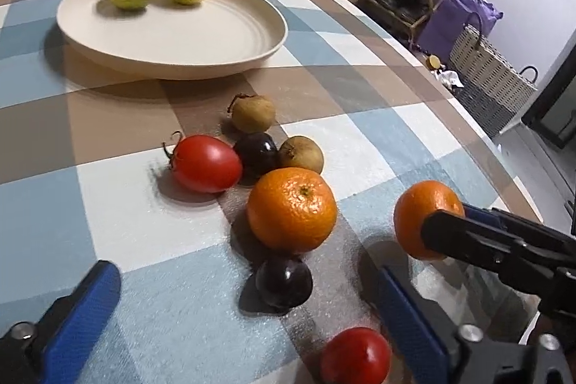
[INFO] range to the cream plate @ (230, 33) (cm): 27.2
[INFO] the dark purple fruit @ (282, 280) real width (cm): 2.4
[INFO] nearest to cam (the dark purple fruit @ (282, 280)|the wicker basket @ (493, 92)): dark purple fruit
